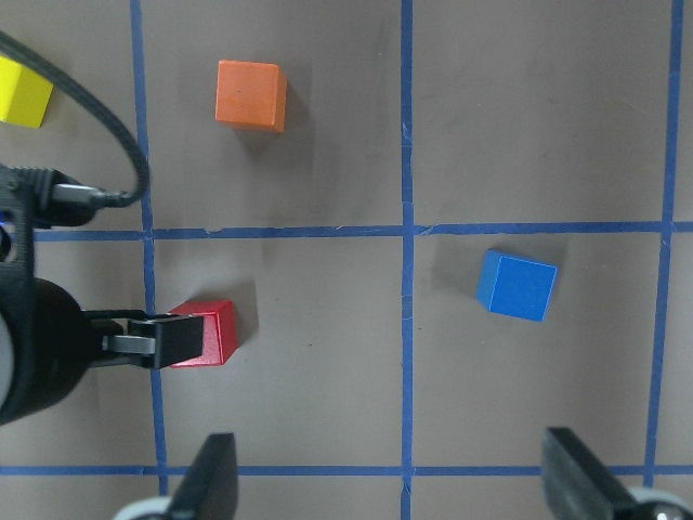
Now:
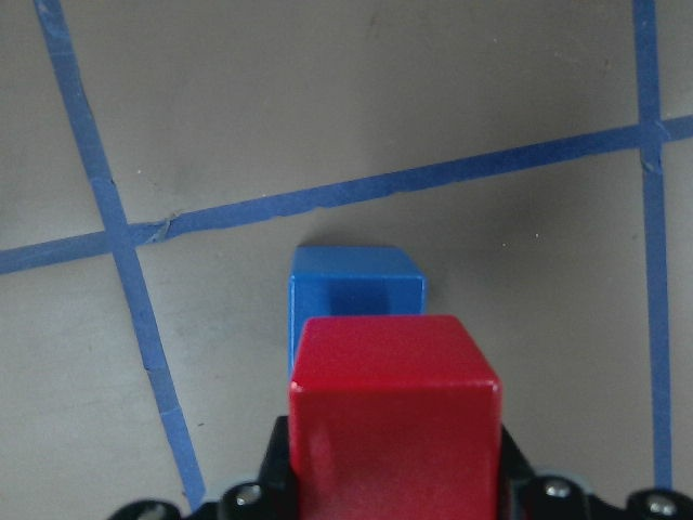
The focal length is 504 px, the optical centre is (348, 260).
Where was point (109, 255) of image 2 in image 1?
[401, 237]
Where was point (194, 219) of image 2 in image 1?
[444, 228]
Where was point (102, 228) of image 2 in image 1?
[401, 224]
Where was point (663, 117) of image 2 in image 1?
[674, 220]
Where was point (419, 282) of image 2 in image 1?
[554, 269]
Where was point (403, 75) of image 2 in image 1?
[553, 180]
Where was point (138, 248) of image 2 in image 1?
[414, 236]
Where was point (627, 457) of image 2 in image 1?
[635, 395]
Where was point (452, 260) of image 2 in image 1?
[560, 270]
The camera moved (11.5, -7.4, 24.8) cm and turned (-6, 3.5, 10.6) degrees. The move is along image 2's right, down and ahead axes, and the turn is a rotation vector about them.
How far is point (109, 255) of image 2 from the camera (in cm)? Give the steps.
Same point in image 1: (401, 237)
Lens distortion: small
With the camera's turn undone = (401, 237) rotated by (6, -3.5, -10.6) degrees = (361, 178)
Parallax in x = 361 - 109 = 252 px
Pixels from centre = 361 - 348 = 13 px
Depth = (focal length * move right - pixels from centre * move ahead) / parallax = (504 * 11.5 - 13 * 24.8) / 252 = (5796 - 322.4) / 252 = 5473.6 / 252 = 21.7 cm
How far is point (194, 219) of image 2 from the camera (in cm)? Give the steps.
Same point in image 1: (444, 228)
Lens distortion: small
With the camera's turn undone = (444, 228) rotated by (6, -3.5, -10.6) degrees = (401, 161)
Parallax in x = 401 - 194 = 207 px
Pixels from centre = 401 - 348 = 53 px
Depth = (focal length * move right - pixels from centre * move ahead) / parallax = (504 * 11.5 - 53 * 24.8) / 207 = (5796 - 1314.4) / 207 = 4481.6 / 207 = 21.7 cm
